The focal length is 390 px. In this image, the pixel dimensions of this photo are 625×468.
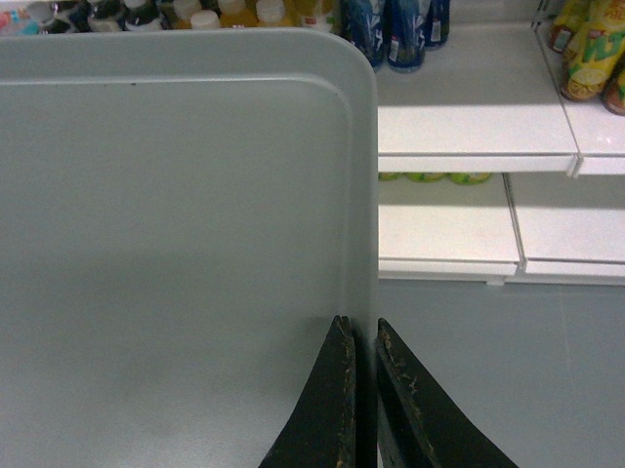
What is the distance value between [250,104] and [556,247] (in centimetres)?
83.8

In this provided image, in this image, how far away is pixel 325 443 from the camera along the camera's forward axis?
61mm

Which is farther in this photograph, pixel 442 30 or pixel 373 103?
pixel 442 30

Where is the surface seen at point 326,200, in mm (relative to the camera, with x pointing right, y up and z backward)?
(2, 13, -124)

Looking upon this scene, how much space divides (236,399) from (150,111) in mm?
109

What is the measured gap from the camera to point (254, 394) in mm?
99

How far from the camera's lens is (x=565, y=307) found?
0.896 meters

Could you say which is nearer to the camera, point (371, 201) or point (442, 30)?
point (371, 201)

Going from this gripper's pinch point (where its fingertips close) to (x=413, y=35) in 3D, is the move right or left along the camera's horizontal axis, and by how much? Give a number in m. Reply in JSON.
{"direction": "right", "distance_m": 0.155}

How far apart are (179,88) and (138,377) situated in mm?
107

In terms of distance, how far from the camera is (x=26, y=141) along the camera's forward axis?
0.497 feet

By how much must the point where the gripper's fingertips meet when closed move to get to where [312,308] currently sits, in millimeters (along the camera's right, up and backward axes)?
(-11, 4, -7)

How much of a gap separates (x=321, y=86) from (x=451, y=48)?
2.445 ft

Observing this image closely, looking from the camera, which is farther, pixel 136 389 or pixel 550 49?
pixel 550 49

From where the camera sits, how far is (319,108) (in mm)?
142

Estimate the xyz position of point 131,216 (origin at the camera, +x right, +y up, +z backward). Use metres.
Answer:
(-0.060, 0.008, -0.125)

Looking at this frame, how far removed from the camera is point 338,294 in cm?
11.0

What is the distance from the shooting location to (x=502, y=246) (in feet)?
2.701

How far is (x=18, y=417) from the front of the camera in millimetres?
106

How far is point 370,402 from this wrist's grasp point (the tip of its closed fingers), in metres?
0.022

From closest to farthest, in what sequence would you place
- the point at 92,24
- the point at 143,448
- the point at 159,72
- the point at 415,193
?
the point at 143,448
the point at 159,72
the point at 92,24
the point at 415,193

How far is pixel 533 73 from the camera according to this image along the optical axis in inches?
27.94

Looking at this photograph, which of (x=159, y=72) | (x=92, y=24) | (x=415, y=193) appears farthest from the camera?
(x=415, y=193)

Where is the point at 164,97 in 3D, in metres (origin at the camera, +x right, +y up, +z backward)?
(-0.059, 0.055, -0.149)

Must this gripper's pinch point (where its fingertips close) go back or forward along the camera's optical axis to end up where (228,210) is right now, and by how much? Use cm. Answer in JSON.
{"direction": "forward", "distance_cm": 2.4}

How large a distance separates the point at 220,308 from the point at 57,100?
0.119 metres

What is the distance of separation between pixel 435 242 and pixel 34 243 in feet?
2.595
